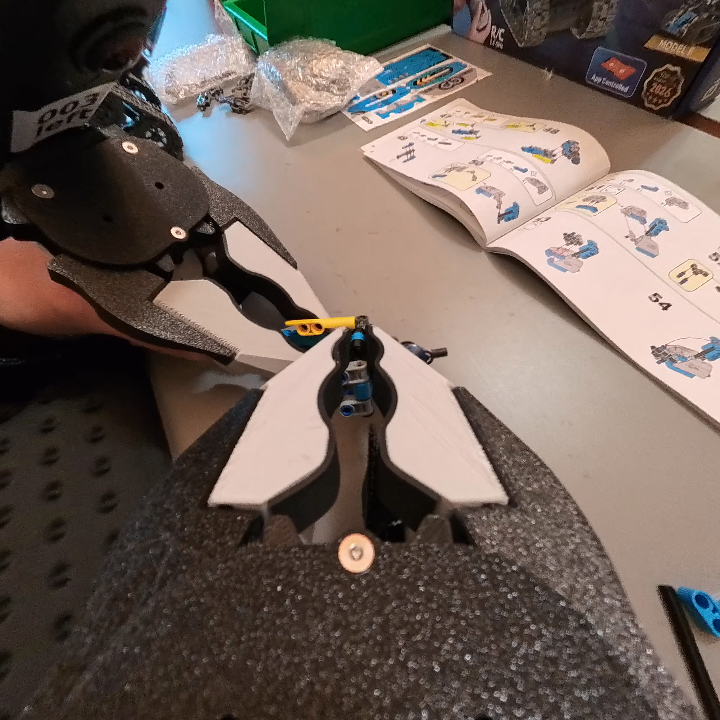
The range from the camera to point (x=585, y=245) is 20.2 cm.
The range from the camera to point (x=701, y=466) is 14.7 cm.
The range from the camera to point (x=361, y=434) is 17.7 cm.
